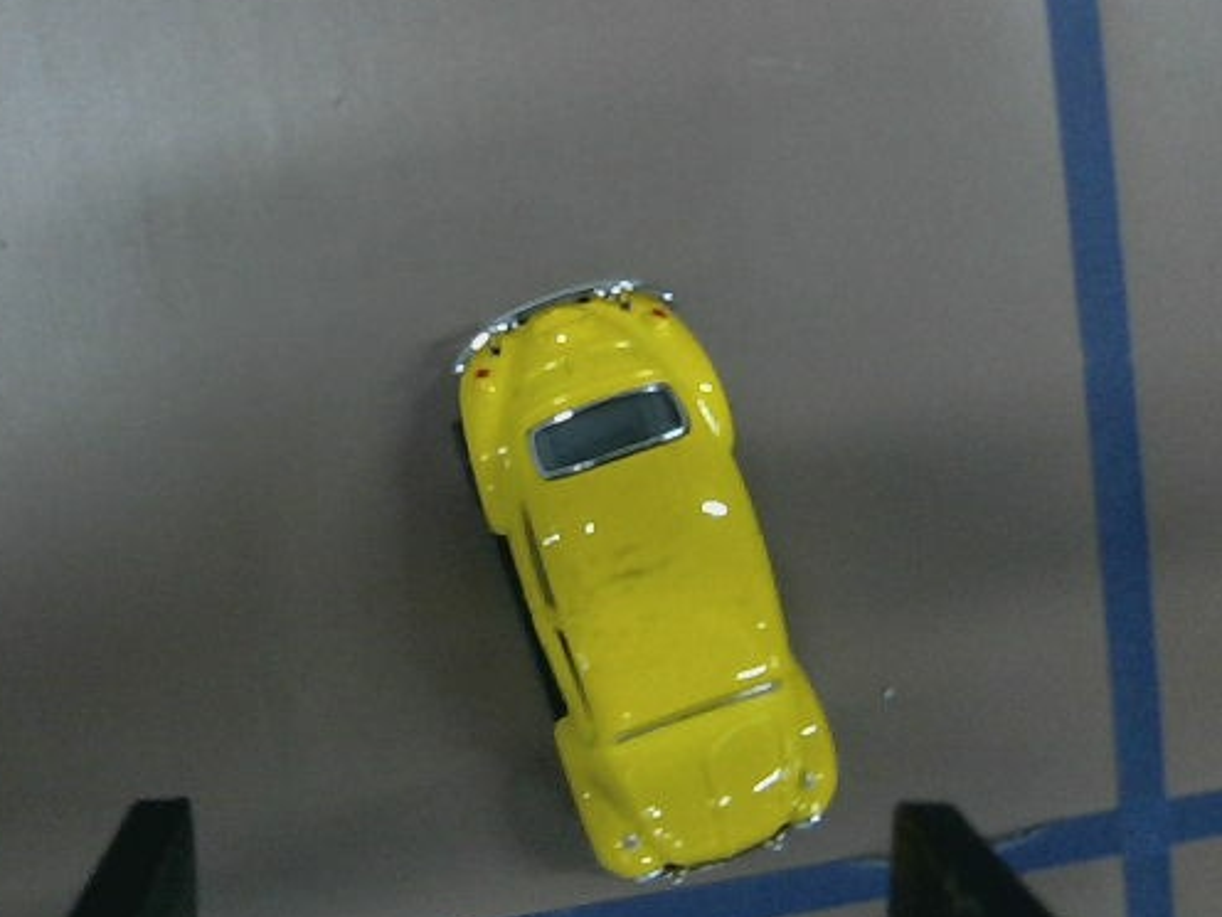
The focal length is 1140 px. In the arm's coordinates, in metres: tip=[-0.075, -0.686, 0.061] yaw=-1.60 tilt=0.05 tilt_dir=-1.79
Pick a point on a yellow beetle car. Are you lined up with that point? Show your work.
Yellow beetle car: at (695, 748)
Spot straight below the gripper: (492, 682)
Error right in the picture ~ 0.034 m
Error up in the picture ~ -0.004 m
Picture right, in the arm's axes = (cos(yaw), sin(yaw)) = (cos(-1.60), sin(-1.60)) = (-0.029, -1.000)
Picture up, in the arm's axes = (-sin(yaw), cos(yaw)) = (1.000, -0.029)
Move = error right * picture right + error up * picture up = 0.034 * (-0.029, -1.000) + (-0.004) * (1.000, -0.029) = (-0.005, -0.034) m
Goal = tip + move = (-0.075, -0.686) + (-0.005, -0.034) = (-0.080, -0.720) m
Distance to move = sqrt((-0.005)**2 + (-0.034)**2) = 0.034 m
Lined up (within 0.02 m)? 0.034 >= 0.02, so no
